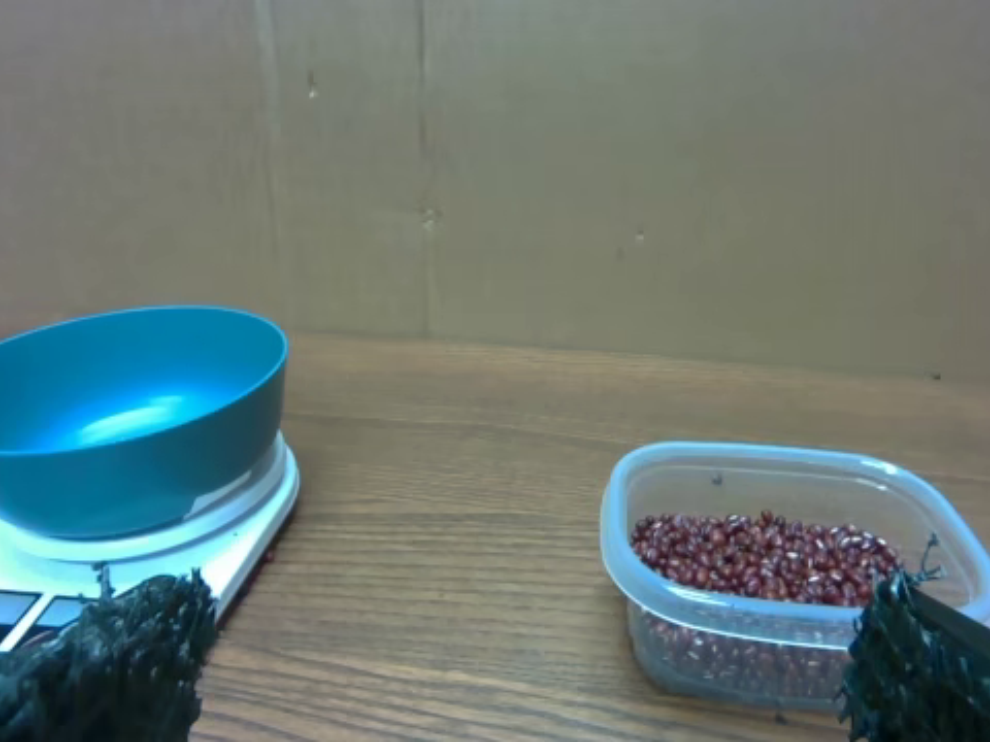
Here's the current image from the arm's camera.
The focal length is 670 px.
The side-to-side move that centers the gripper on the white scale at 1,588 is 0.254 metres to the left.
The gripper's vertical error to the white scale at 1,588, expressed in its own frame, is 0.152 metres down.
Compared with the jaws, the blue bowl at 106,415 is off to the left.
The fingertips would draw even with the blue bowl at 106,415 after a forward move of 0.281 metres.
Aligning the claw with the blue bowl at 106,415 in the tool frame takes 0.265 metres to the left and 0.122 metres down.
